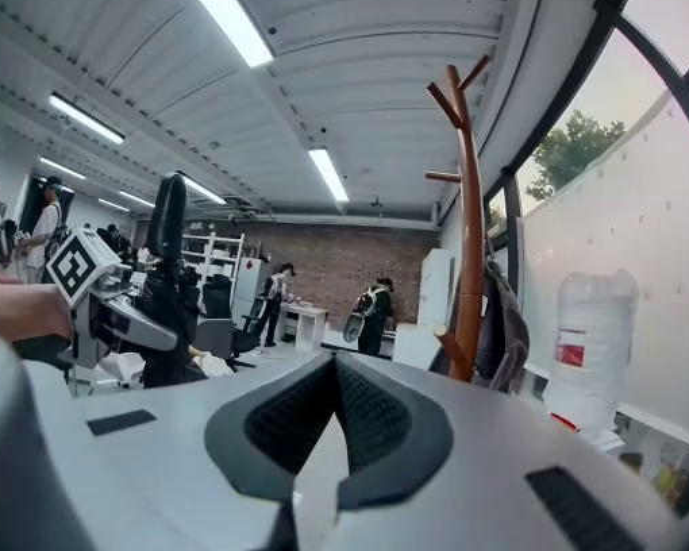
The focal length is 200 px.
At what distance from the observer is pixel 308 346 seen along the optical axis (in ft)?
11.800

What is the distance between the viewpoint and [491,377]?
261 millimetres

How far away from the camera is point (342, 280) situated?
3943 mm

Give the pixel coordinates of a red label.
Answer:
(577, 354)

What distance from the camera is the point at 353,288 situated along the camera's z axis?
12.758ft

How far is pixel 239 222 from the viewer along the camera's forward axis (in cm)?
447.0

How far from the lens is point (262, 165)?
272.9 cm

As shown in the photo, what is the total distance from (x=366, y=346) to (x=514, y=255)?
2115 mm

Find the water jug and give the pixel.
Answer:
(593, 334)

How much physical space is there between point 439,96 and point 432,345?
9.170 feet

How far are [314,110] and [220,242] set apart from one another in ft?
12.138

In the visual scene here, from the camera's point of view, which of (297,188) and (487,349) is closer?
(487,349)

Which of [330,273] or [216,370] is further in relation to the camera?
[330,273]

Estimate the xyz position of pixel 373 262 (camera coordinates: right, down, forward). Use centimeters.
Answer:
(54.7, -23.9, 382.3)

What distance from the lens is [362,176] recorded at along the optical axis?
2.824 m

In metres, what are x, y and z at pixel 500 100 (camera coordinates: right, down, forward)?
(1.185, -1.265, 0.985)

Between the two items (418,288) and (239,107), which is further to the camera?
(418,288)

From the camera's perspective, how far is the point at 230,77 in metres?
1.181

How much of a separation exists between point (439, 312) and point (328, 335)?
2.166 meters
